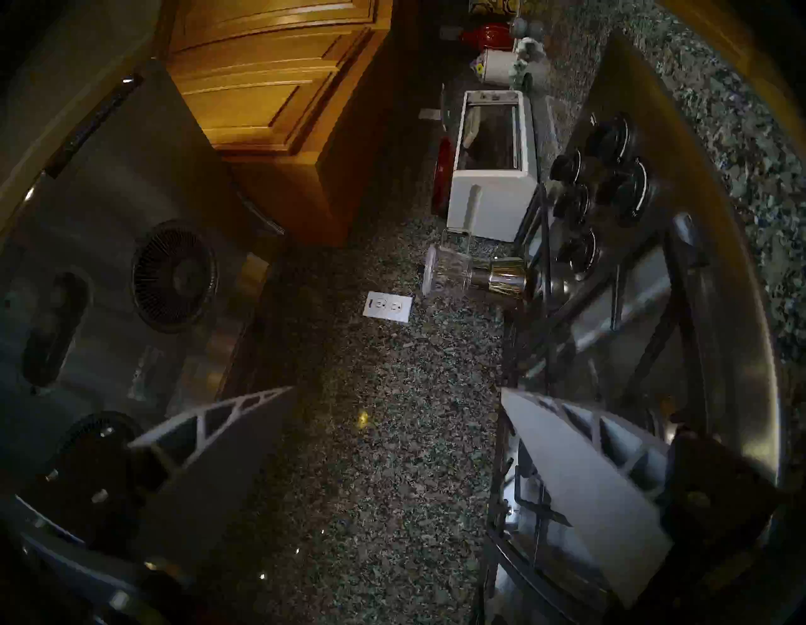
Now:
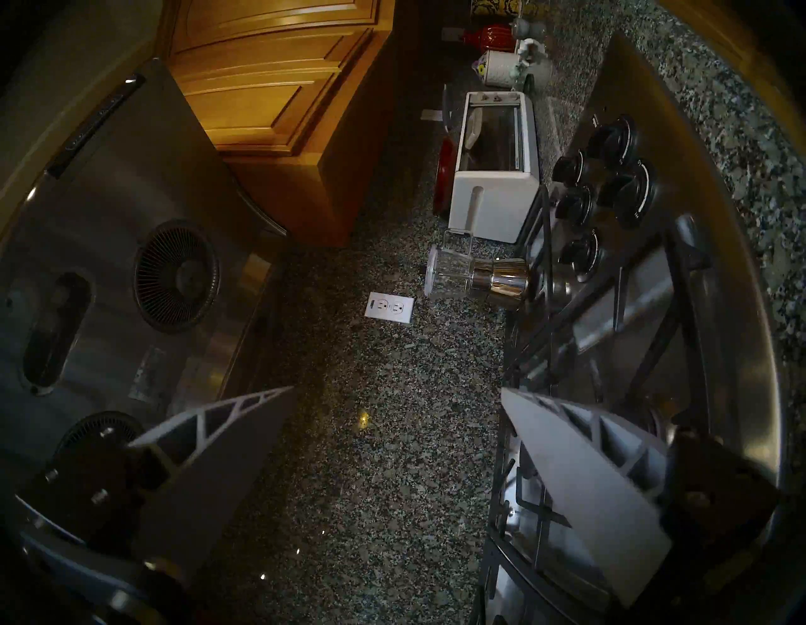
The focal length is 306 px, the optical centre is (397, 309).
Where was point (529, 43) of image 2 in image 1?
[527, 42]
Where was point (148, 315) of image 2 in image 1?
[146, 315]
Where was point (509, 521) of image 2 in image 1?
[508, 519]
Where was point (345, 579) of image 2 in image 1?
[344, 578]
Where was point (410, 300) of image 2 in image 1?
[408, 299]
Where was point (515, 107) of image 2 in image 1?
[513, 106]
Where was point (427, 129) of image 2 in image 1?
[425, 127]
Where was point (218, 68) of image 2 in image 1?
[216, 67]
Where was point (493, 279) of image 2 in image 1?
[491, 278]
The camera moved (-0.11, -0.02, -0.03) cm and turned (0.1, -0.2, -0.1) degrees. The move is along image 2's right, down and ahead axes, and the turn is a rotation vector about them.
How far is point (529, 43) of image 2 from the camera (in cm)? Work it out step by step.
In image 1: (527, 42)
Lens distortion: too large to triangulate
Depth: about 82.2 cm
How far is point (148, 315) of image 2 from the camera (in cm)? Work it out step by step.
In image 1: (146, 315)
Lens distortion: too large to triangulate
Depth: about 49.1 cm
